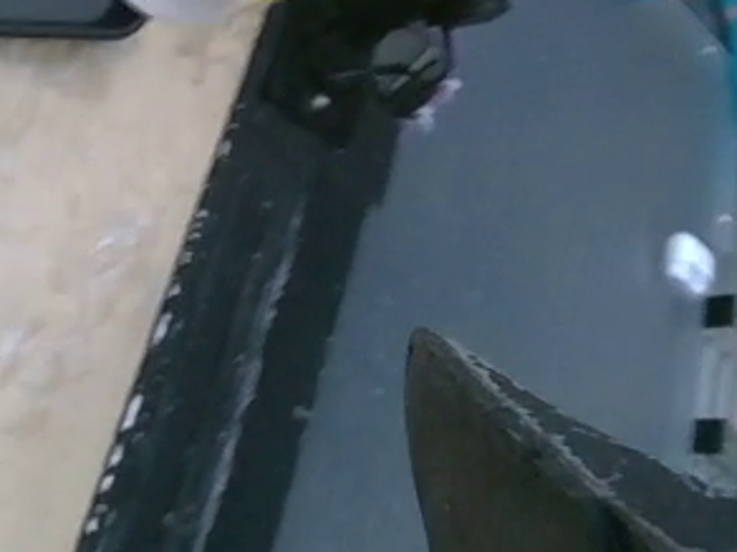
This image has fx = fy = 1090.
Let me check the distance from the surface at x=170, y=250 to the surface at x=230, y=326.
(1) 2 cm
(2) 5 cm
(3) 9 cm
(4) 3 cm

2

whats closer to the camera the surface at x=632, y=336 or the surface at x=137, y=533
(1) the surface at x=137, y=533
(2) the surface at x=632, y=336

1

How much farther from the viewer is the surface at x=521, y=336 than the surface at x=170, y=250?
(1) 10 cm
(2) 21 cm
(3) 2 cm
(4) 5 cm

2

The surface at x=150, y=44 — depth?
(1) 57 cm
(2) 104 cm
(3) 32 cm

1

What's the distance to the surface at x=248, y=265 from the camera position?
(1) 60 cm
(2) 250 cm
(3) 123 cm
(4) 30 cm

1

